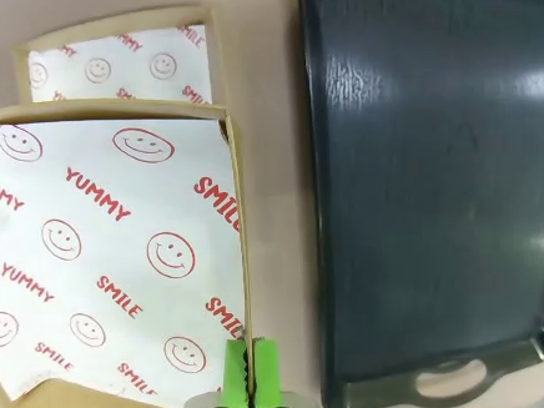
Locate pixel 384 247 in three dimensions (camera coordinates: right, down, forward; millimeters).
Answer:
(92, 35, 360)

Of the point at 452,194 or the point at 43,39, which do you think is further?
the point at 452,194

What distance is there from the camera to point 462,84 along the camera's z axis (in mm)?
321

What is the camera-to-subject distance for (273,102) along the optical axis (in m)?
0.307

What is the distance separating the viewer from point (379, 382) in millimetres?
413

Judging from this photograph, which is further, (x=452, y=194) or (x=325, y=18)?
(x=452, y=194)

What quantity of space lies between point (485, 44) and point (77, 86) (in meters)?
0.300

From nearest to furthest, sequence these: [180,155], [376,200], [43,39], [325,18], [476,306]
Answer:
[180,155], [43,39], [325,18], [376,200], [476,306]

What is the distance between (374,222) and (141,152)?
0.256m

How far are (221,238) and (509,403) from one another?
0.522 meters

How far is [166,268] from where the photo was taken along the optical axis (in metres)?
0.140

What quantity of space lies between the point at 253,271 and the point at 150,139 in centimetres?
23.5

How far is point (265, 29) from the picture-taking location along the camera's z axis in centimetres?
28.9

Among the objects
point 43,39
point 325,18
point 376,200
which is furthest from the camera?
point 376,200

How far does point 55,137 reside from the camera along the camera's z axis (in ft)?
0.410

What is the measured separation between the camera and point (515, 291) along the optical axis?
0.404m

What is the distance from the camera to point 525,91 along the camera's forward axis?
331 millimetres

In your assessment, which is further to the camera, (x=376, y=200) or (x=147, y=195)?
(x=376, y=200)

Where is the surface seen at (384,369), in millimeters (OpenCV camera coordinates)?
(112, 159, 412)

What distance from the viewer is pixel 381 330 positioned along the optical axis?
1.285ft

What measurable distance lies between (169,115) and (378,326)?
323mm

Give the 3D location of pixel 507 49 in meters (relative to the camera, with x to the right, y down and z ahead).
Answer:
(0.188, -0.127, 0.316)

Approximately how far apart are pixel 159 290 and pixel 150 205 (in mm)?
30
